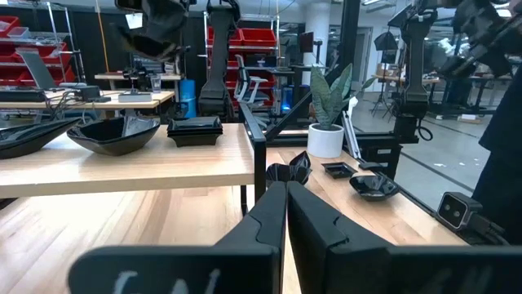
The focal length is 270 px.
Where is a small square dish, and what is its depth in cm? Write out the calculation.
Location: (339, 171)
Edges: (325, 170), (356, 170)
Apparent span = 356 - 325 = 31 px
Physical span ~ 7.2 cm
Depth = focal length * physical span / apparent span = 270 * 7.2 / 31 = 62.7 cm
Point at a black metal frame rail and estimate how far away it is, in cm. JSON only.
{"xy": [258, 141], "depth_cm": 23.1}
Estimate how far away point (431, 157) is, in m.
2.90
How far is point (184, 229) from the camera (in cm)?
41.3
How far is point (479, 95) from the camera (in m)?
4.16
